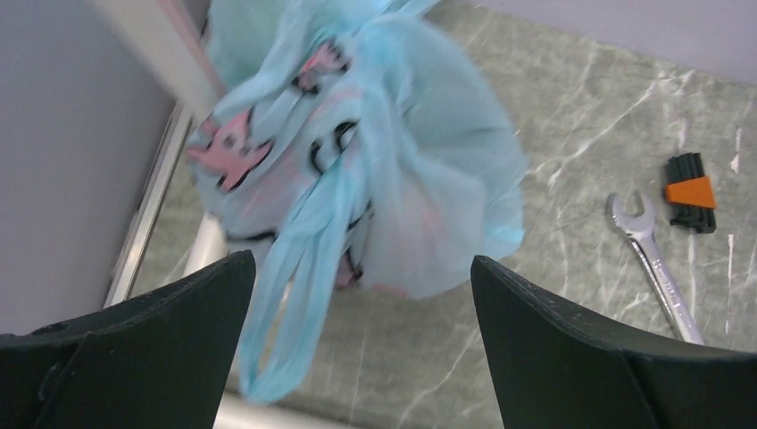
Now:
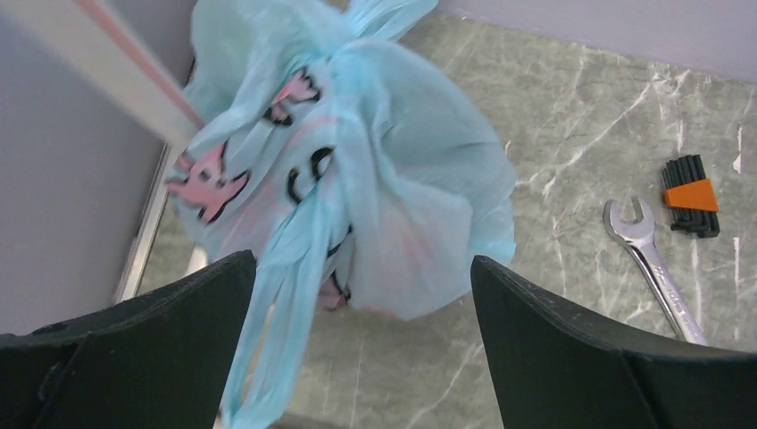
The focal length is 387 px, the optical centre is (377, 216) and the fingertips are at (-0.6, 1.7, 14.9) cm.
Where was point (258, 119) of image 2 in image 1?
[285, 87]
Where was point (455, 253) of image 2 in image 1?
[469, 234]
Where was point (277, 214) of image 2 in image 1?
[299, 185]
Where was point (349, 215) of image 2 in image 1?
[370, 190]
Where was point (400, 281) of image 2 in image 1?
[415, 259]
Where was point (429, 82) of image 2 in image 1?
[450, 63]
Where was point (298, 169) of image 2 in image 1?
[321, 141]
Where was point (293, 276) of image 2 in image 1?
[313, 248]
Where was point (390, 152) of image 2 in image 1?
[411, 130]
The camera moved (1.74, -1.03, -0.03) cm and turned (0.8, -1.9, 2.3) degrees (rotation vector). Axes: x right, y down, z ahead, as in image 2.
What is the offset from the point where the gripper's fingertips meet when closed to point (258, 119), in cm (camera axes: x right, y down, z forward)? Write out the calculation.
In image 1: (285, 87)
Lens distortion: small
Without the rotation = (285, 87) rotated by (-0.8, 1.9, -2.3) degrees = (294, 97)
Disparity in x = 294 − 258 = 36 px
Pixels from centre = 294 − 377 = -83 px
Depth = (focal length × move right − pixels from centre × move ahead) ÷ disparity = (387 × 1.74 − (-83) × (-0.03)) ÷ 36 = (673.38 − 2.49) ÷ 36 = 670.89 ÷ 36 = 18.6 cm
Right of the camera = (x − centre x) × depth ÷ focal length = (258 − 377) × 18.6 ÷ 387 = -5.7 cm
Down from the camera = (y − centre y) × depth ÷ focal length = (119 − 216) × 18.6 ÷ 387 = -4.7 cm
Offset = (right, down, depth) − fingertips = (-5.7, -4.7, 18.6) − (-0.6, 1.7, 14.9) = (-5.1, -6.4, 3.7) cm
Between the fingers? no
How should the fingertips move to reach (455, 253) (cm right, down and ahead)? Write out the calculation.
In image 1: (469, 234)
Lens distortion: small
Without the rotation = (469, 234) rotated by (-0.8, 1.9, -2.3) degrees = (484, 236)
Disparity in x = 484 − 455 = 29 px
Pixels from centre = 484 − 377 = 107 px
Depth = (focal length × move right − pixels from centre × move ahead) ÷ disparity = (387 × 1.74 − 107 × (-0.03)) ÷ 29 = (673.38 − (-3.21)) ÷ 29 = 676.59 ÷ 29 = 23.3 cm
Right of the camera = (x − centre x) × depth ÷ focal length = (455 − 377) × 23.3 ÷ 387 = 4.7 cm
Down from the camera = (y − centre y) × depth ÷ focal length = (253 − 216) × 23.3 ÷ 387 = 2.2 cm
Offset = (right, down, depth) − fingertips = (4.7, 2.2, 23.3) − (-0.6, 1.7, 14.9) = (5.3, 0.5, 8.4) cm
Between the fingers? no
